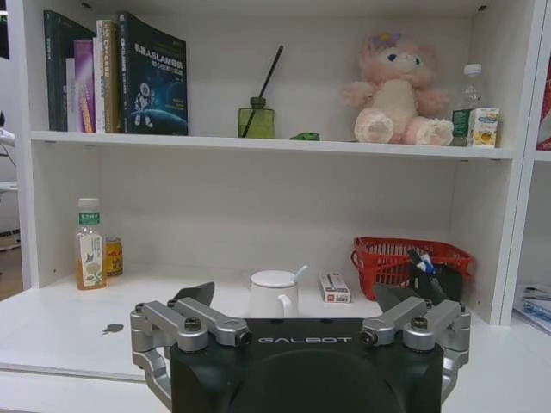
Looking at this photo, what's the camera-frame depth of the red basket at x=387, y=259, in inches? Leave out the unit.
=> 29.0
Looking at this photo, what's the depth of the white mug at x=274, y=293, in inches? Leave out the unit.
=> 22.6
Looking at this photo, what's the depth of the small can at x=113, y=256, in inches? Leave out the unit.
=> 32.8
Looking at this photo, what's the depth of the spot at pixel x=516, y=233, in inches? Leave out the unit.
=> 25.4
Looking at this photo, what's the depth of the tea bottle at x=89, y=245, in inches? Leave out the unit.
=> 29.3
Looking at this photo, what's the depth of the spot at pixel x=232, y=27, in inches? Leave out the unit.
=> 34.0
